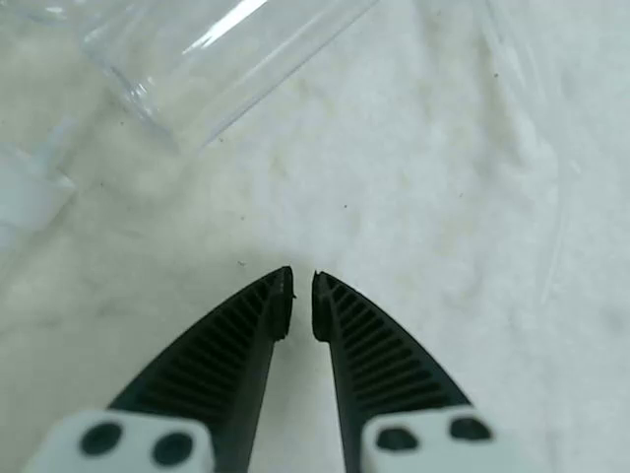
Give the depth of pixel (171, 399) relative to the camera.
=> The depth is 8.5 cm.
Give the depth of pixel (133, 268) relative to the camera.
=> The depth is 15.3 cm.
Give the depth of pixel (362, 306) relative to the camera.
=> The depth is 11.8 cm.
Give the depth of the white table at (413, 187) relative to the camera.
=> The depth is 15.8 cm.
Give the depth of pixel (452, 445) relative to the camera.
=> The depth is 7.3 cm.
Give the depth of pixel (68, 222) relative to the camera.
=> The depth is 15.6 cm.
